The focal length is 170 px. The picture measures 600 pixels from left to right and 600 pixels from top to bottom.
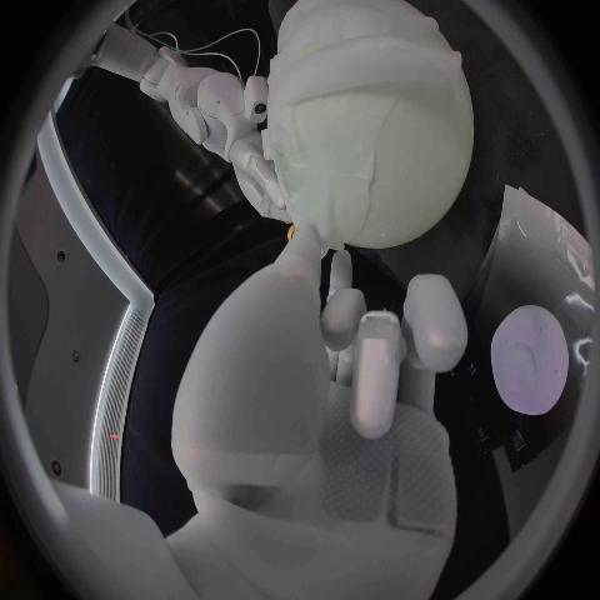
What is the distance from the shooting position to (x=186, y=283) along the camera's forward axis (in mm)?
1094

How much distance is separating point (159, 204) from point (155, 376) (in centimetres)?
87.5

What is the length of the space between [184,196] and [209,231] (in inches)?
10.15

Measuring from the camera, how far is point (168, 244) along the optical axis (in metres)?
1.002

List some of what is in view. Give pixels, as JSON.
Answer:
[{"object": "balloon", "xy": [400, 164]}]

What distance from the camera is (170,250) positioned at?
1.035 meters

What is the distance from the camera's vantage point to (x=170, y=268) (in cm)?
111.1

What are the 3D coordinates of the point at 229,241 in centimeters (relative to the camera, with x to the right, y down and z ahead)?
(-48.9, -32.6, 107.0)

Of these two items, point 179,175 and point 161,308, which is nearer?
point 179,175

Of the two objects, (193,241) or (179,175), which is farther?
(193,241)

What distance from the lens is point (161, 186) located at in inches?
29.93

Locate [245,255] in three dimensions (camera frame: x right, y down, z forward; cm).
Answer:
(-34.3, -22.7, 99.9)

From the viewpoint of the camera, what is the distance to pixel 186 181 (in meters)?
0.799

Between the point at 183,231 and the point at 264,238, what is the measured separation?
1.972 feet

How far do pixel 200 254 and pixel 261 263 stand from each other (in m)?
0.567

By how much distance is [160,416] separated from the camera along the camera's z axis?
2.034ft

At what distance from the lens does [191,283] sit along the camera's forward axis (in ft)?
3.500
